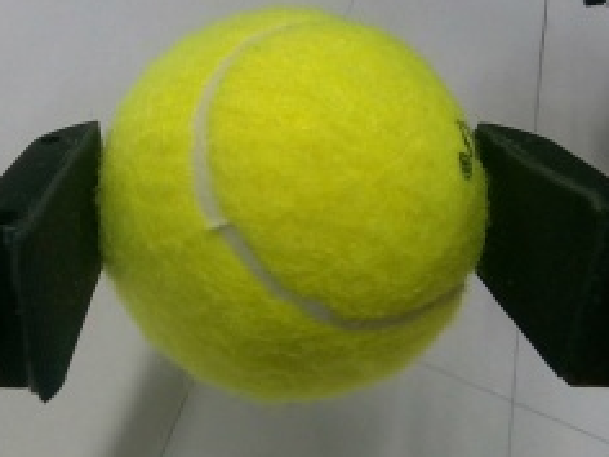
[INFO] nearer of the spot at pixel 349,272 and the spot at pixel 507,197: The spot at pixel 349,272
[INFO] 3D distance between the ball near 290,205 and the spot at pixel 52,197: 34 mm
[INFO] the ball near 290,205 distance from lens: 65 mm
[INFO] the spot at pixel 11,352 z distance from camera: 72 mm
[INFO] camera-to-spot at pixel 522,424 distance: 176 mm
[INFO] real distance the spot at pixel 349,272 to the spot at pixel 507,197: 40 mm
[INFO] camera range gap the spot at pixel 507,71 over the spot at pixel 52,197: 196 mm
